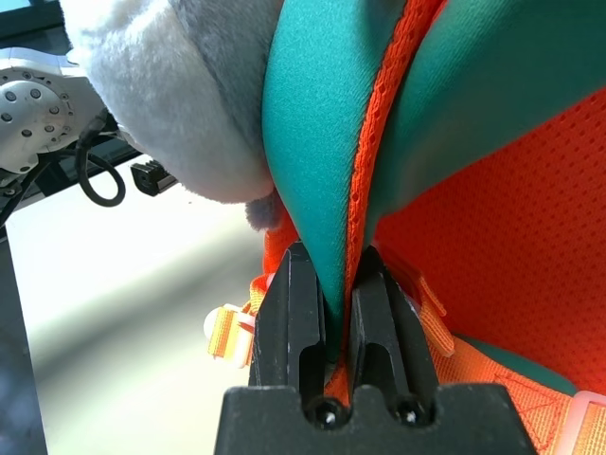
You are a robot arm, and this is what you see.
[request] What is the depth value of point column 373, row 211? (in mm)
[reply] Looks like 100 millimetres.
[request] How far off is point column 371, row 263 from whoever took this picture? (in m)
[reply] Estimated at 0.105 metres.
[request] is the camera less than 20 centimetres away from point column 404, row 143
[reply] yes
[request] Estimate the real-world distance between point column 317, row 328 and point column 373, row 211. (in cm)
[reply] Estimated: 3.5 centimetres.
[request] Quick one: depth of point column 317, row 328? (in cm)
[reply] Depth: 8.4 centimetres.
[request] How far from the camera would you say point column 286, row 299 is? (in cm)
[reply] 9.6 centimetres, roughly.
